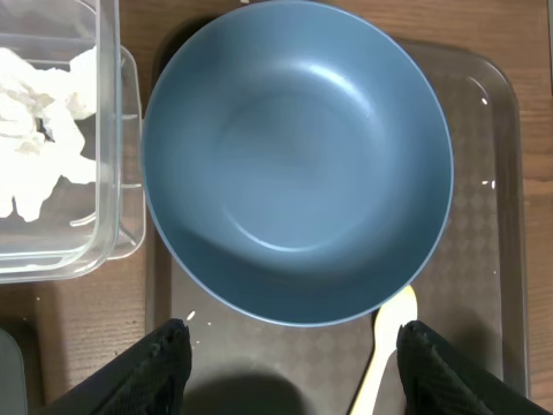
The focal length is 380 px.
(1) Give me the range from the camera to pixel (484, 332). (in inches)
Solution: 12.1 in
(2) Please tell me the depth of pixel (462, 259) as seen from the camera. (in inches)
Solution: 12.1 in
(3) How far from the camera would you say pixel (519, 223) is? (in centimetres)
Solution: 31.6 cm
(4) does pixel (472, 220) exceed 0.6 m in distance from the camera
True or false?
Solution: false
